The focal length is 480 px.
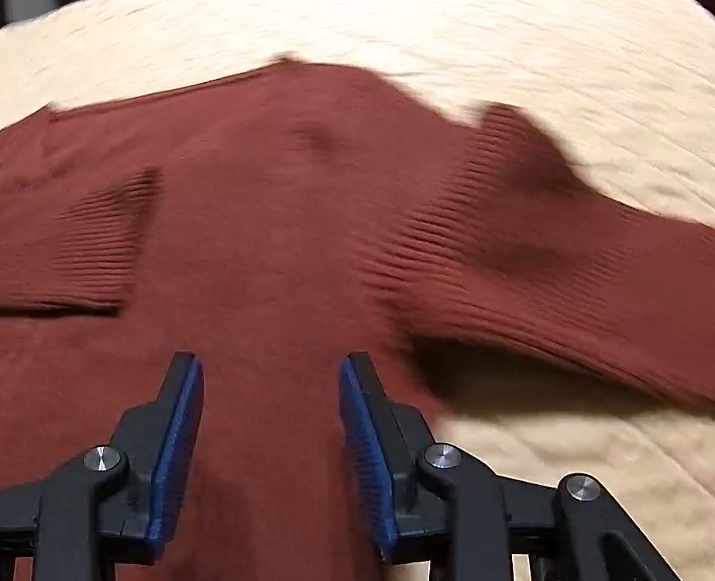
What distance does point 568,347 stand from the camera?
0.435 ft

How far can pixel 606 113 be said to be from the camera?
8.43 inches

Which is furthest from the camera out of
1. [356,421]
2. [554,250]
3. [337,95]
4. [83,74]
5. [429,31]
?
[83,74]

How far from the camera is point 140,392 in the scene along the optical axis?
0.527 ft

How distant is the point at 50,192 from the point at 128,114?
0.251 feet

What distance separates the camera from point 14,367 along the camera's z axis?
0.562ft

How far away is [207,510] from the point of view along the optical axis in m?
0.135

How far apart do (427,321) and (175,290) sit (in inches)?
4.09

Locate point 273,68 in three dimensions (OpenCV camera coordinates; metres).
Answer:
(-0.049, -0.139, 0.273)

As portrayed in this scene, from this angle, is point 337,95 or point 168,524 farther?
point 337,95

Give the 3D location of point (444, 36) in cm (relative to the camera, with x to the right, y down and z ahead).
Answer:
(6.2, -15.9, 27.2)

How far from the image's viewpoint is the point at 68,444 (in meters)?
0.150

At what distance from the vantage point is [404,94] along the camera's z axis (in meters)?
0.235

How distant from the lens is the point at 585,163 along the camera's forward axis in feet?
0.647

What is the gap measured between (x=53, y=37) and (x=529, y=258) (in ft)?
1.828

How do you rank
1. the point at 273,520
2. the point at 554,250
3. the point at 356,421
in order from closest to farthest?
the point at 356,421, the point at 273,520, the point at 554,250

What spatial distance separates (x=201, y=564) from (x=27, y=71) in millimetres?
496

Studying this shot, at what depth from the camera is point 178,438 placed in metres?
0.087

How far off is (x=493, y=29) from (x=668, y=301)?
212 mm

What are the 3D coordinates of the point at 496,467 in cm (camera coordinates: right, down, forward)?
(4.4, 5.4, 13.5)

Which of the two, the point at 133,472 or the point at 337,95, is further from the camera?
the point at 337,95

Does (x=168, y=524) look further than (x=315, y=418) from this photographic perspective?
No

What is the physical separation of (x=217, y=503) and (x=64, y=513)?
0.085 metres
